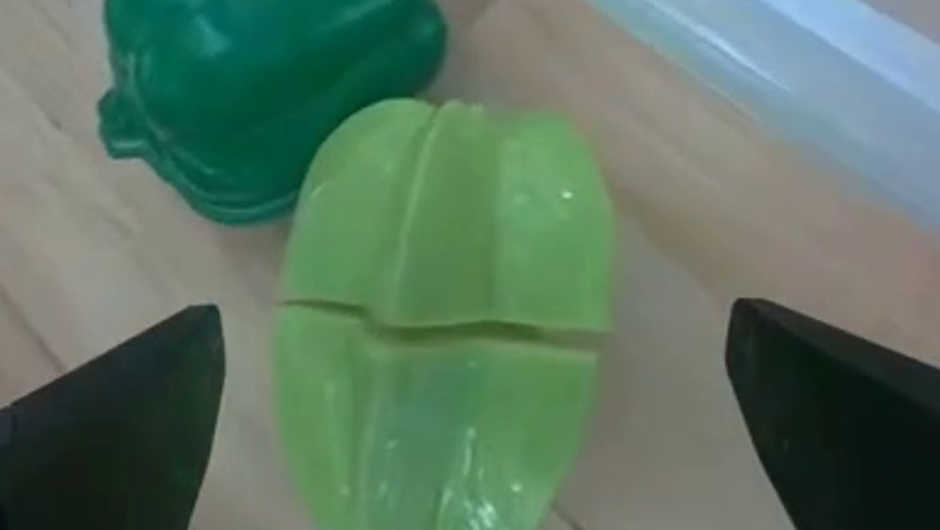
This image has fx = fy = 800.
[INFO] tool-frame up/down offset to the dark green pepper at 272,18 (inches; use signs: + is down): -1.5
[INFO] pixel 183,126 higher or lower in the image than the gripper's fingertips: higher
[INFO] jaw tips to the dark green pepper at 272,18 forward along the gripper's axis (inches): 1.0
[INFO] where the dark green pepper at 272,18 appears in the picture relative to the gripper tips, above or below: above
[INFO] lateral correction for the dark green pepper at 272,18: left
